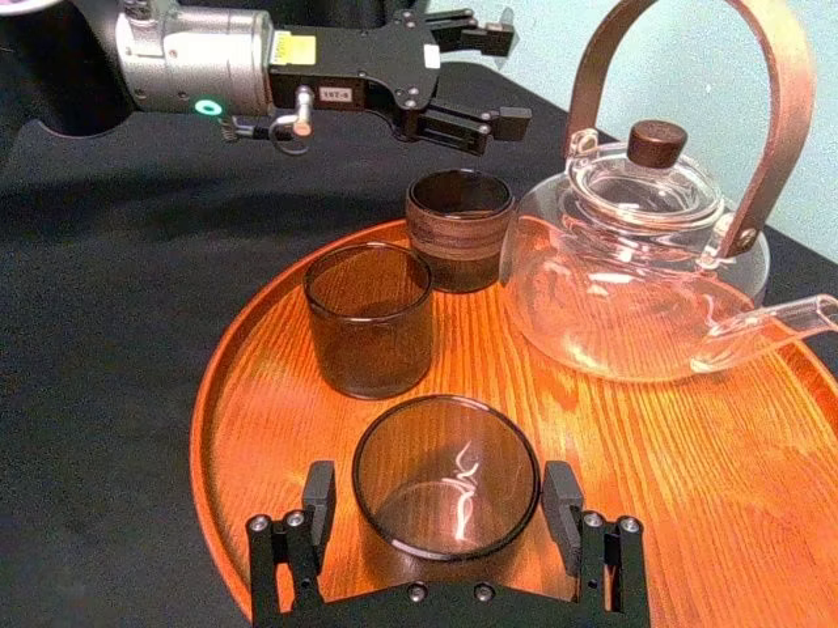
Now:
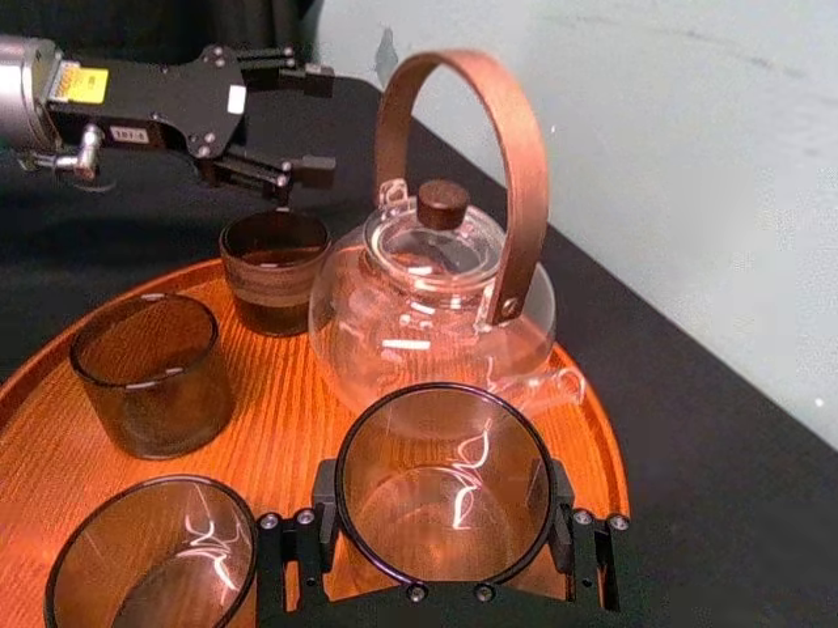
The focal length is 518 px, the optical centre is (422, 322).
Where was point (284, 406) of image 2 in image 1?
[478, 354]
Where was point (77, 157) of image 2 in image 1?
[296, 115]
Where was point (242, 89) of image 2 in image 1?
[435, 47]
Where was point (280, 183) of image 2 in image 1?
[483, 132]
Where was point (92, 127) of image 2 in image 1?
[304, 88]
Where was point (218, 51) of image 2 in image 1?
[406, 14]
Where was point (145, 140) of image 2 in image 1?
[349, 99]
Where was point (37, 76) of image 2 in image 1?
[262, 43]
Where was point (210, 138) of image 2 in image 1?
[414, 91]
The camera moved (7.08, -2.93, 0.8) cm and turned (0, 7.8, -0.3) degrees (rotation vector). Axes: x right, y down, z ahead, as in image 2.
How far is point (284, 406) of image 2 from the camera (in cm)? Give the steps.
Same point in image 1: (478, 354)
Lens distortion: small
Corrected for the turn = (478, 354) rotated by (0, -7.8, 0.3) degrees = (407, 354)
Shift in x = 407 - 284 = 123 px
Pixels from centre = 407 - 422 = -15 px
Depth = (focal length * move right - pixels from centre * move ahead) / shift = (518 * 7.08 - (-15) * 0.8) / 123 = (3667.44 - (-12)) / 123 = 3679.44 / 123 = 29.9 cm
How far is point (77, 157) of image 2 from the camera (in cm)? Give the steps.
Same point in image 1: (296, 115)
Lens distortion: small
Corrected for the turn = (296, 115) rotated by (0, -7.8, 0.3) degrees = (219, 105)
Shift in x = 219 - 77 = 142 px
Pixels from centre = 219 - 422 = -203 px
Depth = (focal length * move right - pixels from centre * move ahead) / shift = (518 * 7.08 - (-203) * 0.8) / 142 = (3667.44 - (-162.4)) / 142 = 3829.84 / 142 = 27.0 cm
